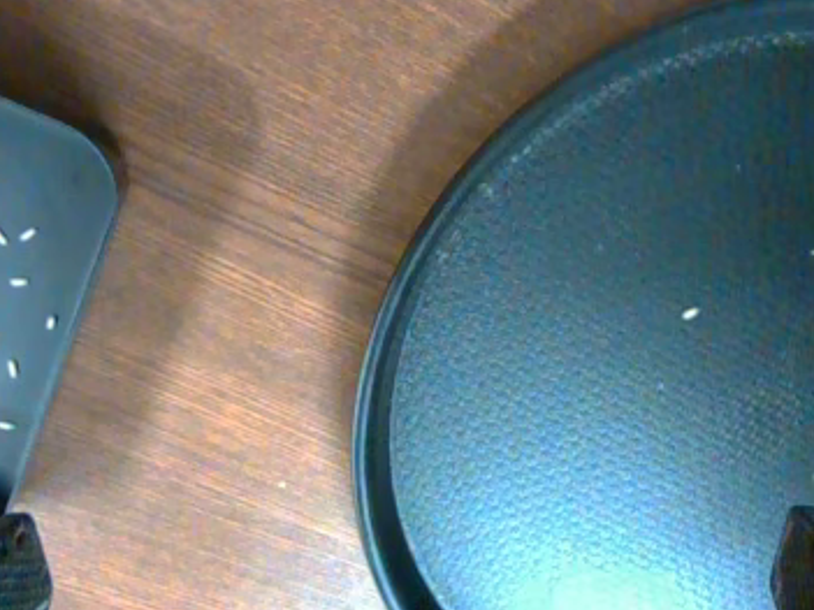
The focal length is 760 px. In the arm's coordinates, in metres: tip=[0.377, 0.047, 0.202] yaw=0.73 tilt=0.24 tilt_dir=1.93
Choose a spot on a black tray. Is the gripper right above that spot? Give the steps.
Black tray: at (764, 258)
Spot straight below the gripper: (368, 247)
Gap right in the image: about 0.167 m
Gap up in the image: about -0.005 m
Image right, in the arm's axes = (cos(yaw), sin(yaw)) = (cos(0.73), sin(0.73)) = (0.745, 0.667)
Image up, in the arm's axes = (-sin(yaw), cos(yaw)) = (-0.667, 0.745)
Move = gap right * image right + gap up * image up = 0.167 * (0.745, 0.667) + (-0.005) * (-0.667, 0.745) = (0.128, 0.108) m
Target = tip + move = (0.377, 0.047) + (0.128, 0.108) = (0.505, 0.155) m
Length of the move = sqrt(0.128^2 + 0.108^2) = 0.167 m
Lined up (within 0.02 m)? 0.167 >= 0.02, so no
